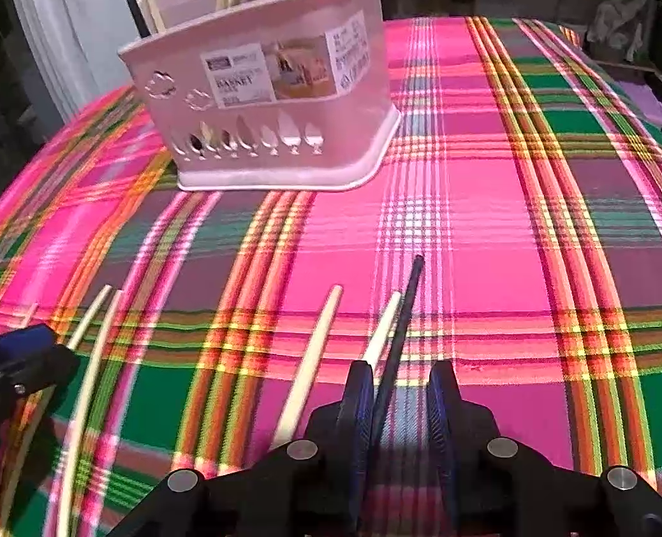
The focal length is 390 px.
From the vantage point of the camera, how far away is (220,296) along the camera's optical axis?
18.0cm

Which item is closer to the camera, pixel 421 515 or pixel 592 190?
pixel 421 515

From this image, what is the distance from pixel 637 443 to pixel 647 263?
8.3 centimetres

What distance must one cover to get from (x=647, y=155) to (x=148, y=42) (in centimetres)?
29.6

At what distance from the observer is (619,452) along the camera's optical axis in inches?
3.59

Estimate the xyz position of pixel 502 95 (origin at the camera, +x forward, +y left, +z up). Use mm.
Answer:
(251, -122, 130)

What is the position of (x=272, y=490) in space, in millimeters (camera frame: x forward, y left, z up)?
(68, 13, -43)

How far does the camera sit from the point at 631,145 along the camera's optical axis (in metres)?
0.18

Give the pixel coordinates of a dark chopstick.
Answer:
(400, 333)

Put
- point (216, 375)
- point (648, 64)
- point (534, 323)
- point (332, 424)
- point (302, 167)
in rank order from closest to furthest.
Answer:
point (332, 424)
point (534, 323)
point (216, 375)
point (302, 167)
point (648, 64)

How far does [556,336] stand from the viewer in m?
0.12

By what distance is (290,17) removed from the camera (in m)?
0.15

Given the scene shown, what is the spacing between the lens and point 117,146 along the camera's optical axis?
1.201ft

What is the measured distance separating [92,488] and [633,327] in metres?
0.23

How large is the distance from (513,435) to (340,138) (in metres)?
0.16

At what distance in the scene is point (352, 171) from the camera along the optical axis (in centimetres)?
20.9

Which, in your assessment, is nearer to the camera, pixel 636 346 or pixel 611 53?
pixel 636 346

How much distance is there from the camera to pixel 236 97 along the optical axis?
0.624ft
